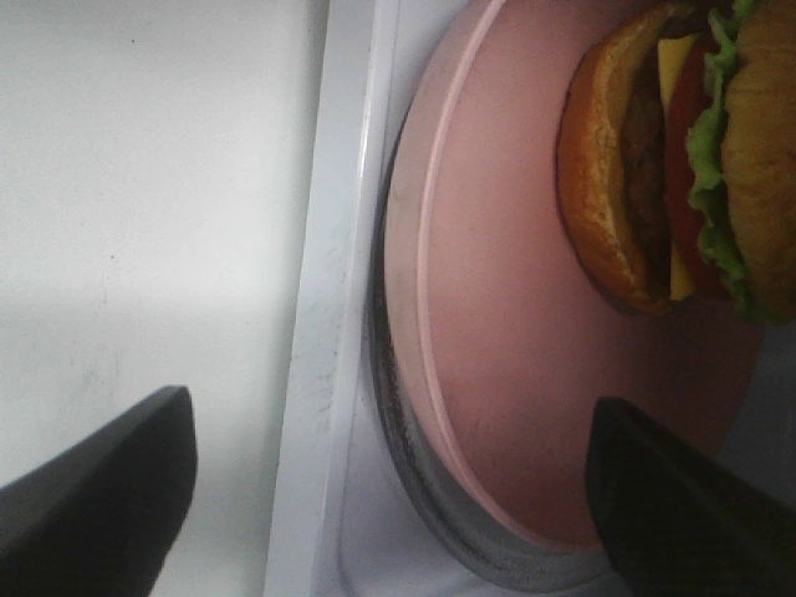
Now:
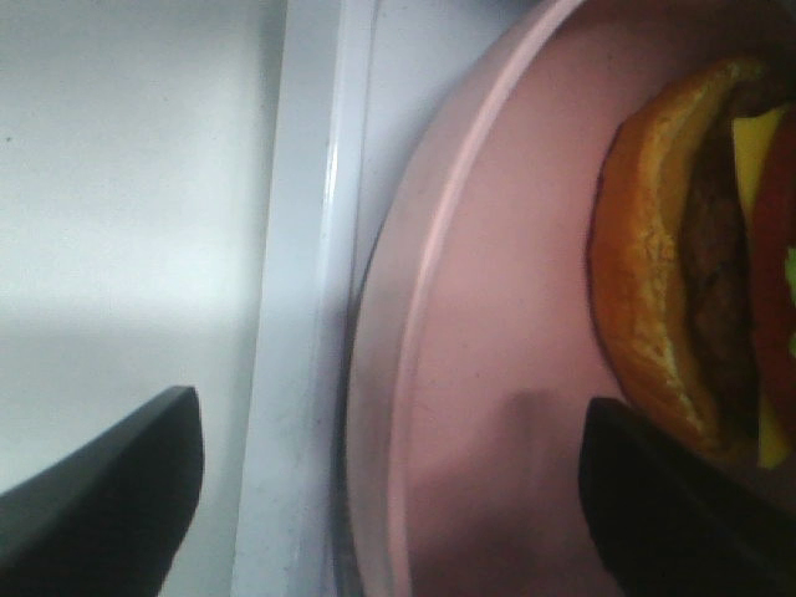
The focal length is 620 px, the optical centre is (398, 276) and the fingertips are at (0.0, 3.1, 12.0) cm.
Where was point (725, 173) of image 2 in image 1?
[654, 82]
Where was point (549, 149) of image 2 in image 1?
[530, 67]
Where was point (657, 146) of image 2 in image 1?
[608, 63]
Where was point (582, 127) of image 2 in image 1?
[558, 52]
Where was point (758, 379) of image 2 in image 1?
[669, 233]
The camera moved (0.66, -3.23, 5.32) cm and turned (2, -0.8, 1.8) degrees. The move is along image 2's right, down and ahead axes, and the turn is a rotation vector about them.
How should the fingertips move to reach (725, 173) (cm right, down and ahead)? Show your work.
Same point in image 1: (654, 82)
Lens distortion: small
Without the rotation = (654, 82) rotated by (-2, 0.8, -1.8) degrees = (656, 96)
Parallax in y = 96 - 173 = -77 px
Pixels from centre = 96 - 276 = -180 px
Depth = (focal length · move down - pixels from centre · move ahead) / parallax = (620 · (-3.23) - (-180) · 5.32) / (-77) = (-2002.6 - (-957.6)) / (-77) = -1045 / (-77) = 13.6 cm
Right of the camera = (x - centre x) · depth / focal length = (725 - 398) · 13.6 / 620 = 7.2 cm
Down from the camera = (y - centre y) · depth / focal length = (173 - 276) · 13.6 / 620 = -2.3 cm
Offset = (right, down, depth) - fingertips = (7.2, -2.3, 13.6) - (0.0, 3.1, 12.0) = (7.2, -5.4, 1.6) cm
Would the fingertips close on that exact spot? no
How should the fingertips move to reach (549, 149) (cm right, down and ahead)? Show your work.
Same point in image 1: (530, 67)
Lens distortion: small
Without the rotation = (530, 67) rotated by (-2, 0.8, -1.8) degrees = (531, 86)
Parallax in y = 86 - 149 = -63 px
Pixels from centre = 86 - 276 = -190 px
Depth = (focal length · move down - pixels from centre · move ahead) / parallax = (620 · (-3.23) - (-190) · 5.32) / (-63) = (-2002.6 - (-1010.8)) / (-63) = -991.8 / (-63) = 15.7 cm
Right of the camera = (x - centre x) · depth / focal length = (549 - 398) · 15.7 / 620 = 3.8 cm
Down from the camera = (y - centre y) · depth / focal length = (149 - 276) · 15.7 / 620 = -3.2 cm
Offset = (right, down, depth) - fingertips = (3.8, -3.2, 15.7) - (0.0, 3.1, 12.0) = (3.8, -6.3, 3.7) cm
Would the fingertips close on that exact spot? no
